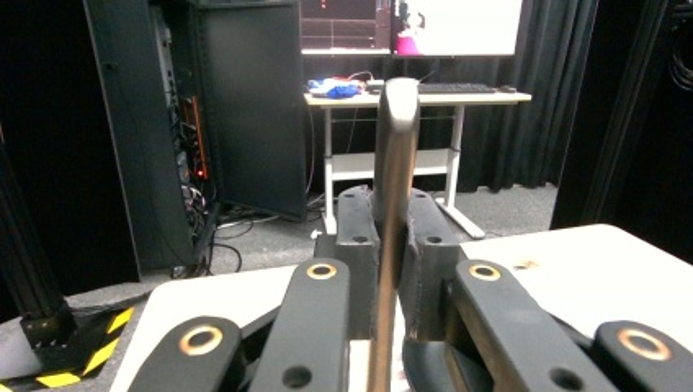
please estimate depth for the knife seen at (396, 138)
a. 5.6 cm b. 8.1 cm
b.
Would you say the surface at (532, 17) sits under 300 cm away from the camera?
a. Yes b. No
a.
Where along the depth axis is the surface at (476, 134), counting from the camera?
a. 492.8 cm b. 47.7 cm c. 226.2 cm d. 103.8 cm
c.
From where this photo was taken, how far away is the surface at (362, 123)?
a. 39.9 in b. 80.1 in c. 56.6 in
b.
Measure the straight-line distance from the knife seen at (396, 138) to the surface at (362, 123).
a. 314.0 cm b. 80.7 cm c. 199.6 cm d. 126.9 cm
c.
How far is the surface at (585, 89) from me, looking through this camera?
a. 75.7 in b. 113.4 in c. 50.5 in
c.
